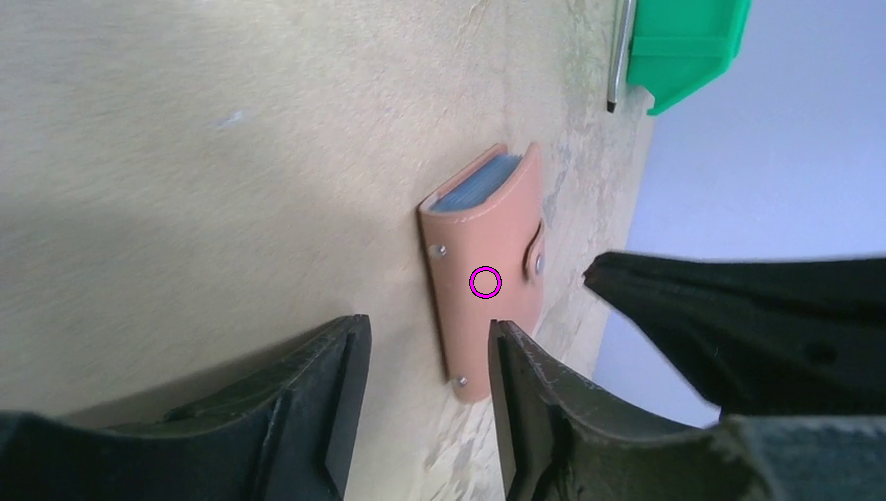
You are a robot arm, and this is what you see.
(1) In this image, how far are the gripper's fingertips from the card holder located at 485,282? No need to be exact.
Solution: 2 inches.
